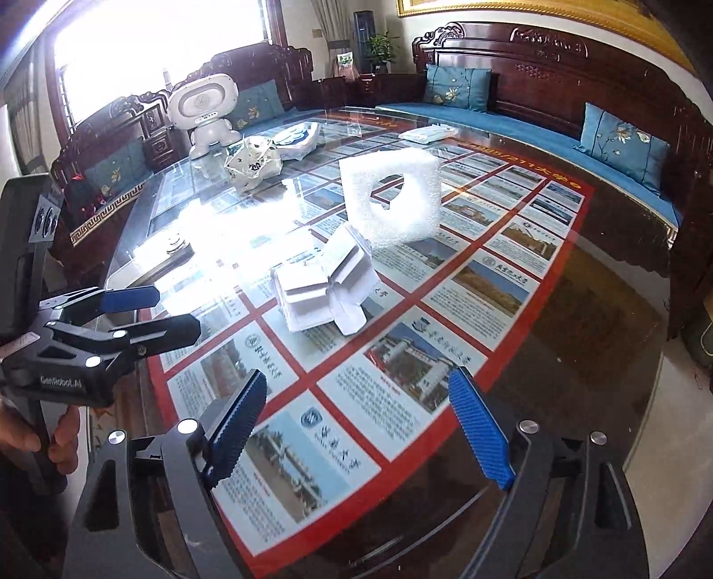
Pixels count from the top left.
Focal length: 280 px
Looking through the camera, the crumpled plastic bag at [254, 163] is about 40.6cm away.
Depth comparison of the white packet at [426, 132] and the flattened white paper box at [325, 289]: the farther is the white packet.
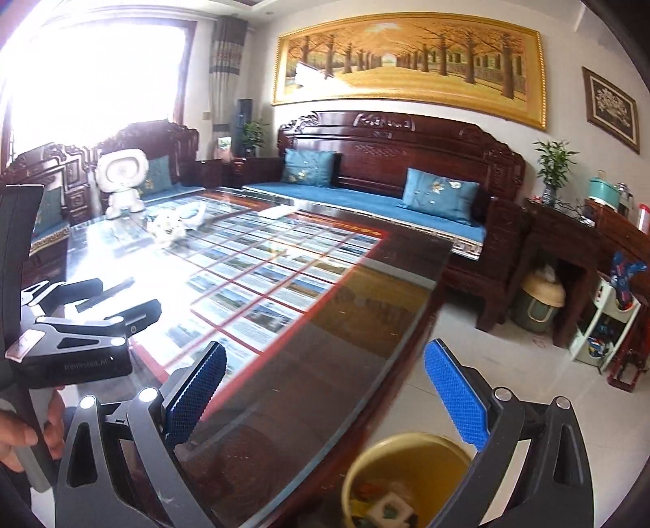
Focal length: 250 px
Looking through the camera, the spot at pixel [477, 390] is about 6.8cm away.
Depth comparison of the spot at pixel [271, 88] and the yellow trash bin at [410, 475]: the farther is the spot at pixel [271, 88].
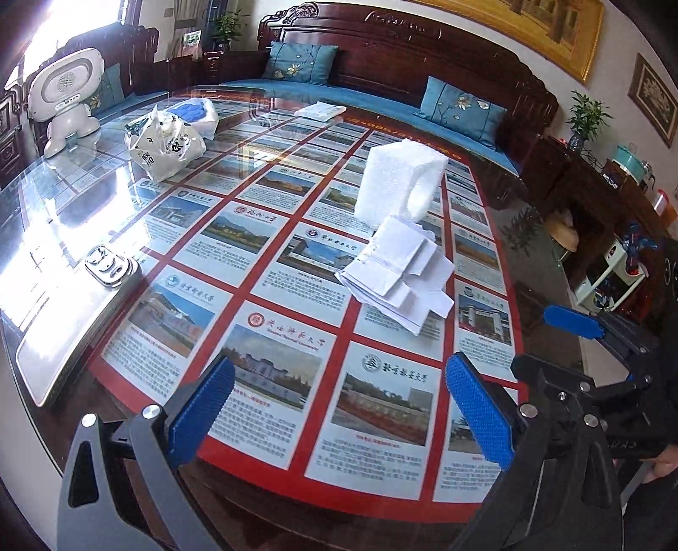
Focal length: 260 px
Looking through the camera, the white packet at [319, 109] is about 51.2cm away.
Depth comparison of the flattened white paper box at [403, 275] and the spot at pixel [347, 370]: the farther is the flattened white paper box at [403, 275].
